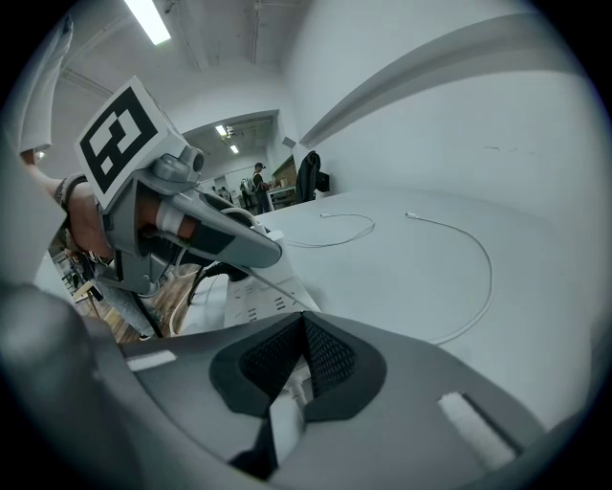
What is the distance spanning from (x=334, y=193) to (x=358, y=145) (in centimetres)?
78.3

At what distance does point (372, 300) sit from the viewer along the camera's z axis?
0.147 m

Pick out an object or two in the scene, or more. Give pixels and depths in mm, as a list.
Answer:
- strip (250, 299): 148 mm

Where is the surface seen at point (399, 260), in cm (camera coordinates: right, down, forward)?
(14.1, 2.9, 19.7)

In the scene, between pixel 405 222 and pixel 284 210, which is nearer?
pixel 405 222

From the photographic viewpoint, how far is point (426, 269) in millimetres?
164

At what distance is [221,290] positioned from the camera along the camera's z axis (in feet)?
0.701

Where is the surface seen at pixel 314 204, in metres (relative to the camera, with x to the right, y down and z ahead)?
(0.035, -0.193, 0.726)

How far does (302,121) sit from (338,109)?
0.892m

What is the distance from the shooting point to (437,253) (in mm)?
186

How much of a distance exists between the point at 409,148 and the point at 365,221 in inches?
32.05

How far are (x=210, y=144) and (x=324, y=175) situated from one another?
15.281ft

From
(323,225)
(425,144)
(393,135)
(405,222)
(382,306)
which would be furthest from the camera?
(393,135)

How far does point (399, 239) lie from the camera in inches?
9.86

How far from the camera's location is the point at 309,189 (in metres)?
1.561

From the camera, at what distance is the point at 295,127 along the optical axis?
2023mm

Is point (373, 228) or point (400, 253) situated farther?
point (373, 228)

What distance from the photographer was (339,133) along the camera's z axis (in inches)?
52.31
